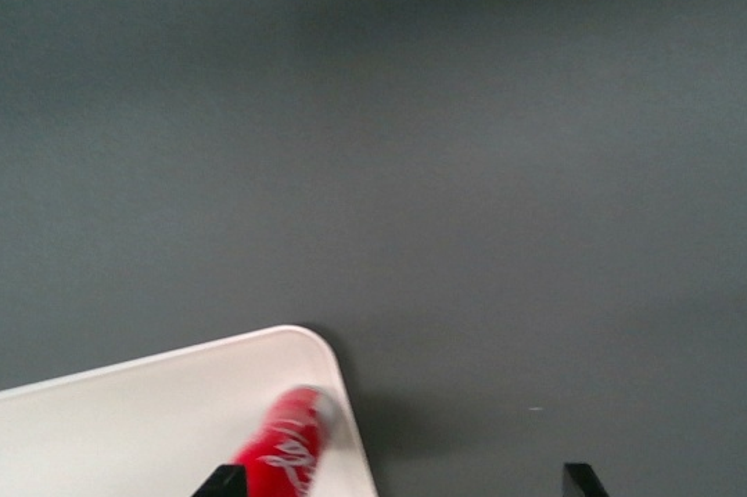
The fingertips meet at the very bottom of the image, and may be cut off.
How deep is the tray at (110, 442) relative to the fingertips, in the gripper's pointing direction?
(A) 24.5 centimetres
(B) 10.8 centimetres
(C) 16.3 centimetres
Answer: A
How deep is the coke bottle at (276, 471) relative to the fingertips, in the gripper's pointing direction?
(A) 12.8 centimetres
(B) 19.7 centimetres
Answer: A
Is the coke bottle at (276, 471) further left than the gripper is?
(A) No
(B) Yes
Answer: B
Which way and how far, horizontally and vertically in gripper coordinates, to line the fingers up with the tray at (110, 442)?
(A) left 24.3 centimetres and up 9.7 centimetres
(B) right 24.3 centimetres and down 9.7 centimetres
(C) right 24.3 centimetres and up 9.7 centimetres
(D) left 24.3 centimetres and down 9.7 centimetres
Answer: D
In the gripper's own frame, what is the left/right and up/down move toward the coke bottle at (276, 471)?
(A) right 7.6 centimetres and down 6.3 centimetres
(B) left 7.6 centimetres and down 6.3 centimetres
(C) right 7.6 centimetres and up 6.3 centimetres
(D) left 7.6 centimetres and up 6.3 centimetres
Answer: B
